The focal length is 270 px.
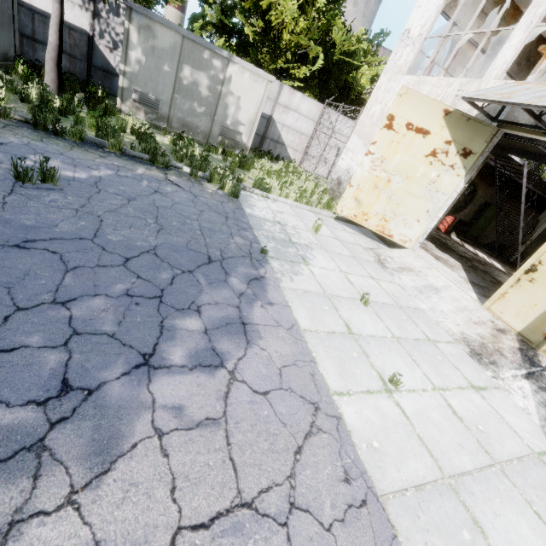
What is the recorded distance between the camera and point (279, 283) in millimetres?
4809

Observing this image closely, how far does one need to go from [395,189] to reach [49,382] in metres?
9.15

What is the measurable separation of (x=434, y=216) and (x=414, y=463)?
7.71 meters

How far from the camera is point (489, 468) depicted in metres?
3.21

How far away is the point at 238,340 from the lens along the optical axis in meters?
3.32

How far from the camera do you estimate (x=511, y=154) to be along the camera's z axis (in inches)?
365

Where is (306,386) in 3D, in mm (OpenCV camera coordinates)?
(389, 1306, 3154)

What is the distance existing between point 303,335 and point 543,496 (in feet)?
10.8

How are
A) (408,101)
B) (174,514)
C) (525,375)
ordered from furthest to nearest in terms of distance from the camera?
(408,101) > (525,375) > (174,514)

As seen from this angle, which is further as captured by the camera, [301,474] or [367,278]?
[367,278]

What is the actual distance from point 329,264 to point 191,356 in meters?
4.34

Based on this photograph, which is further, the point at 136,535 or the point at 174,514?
the point at 174,514

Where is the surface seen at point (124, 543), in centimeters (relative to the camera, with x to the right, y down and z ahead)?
(-89, 161, 163)

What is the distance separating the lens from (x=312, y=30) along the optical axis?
1400 centimetres

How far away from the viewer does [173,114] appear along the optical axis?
11.1m

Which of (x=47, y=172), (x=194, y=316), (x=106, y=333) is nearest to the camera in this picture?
(x=106, y=333)

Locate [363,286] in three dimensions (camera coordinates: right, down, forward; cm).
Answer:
(205, 30, 616)

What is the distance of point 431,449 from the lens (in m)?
3.11

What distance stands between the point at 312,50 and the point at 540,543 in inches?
714

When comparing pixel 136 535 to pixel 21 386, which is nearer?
pixel 136 535

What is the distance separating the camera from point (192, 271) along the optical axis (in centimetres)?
410

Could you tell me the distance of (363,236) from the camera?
384 inches

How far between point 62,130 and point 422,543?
9213 mm
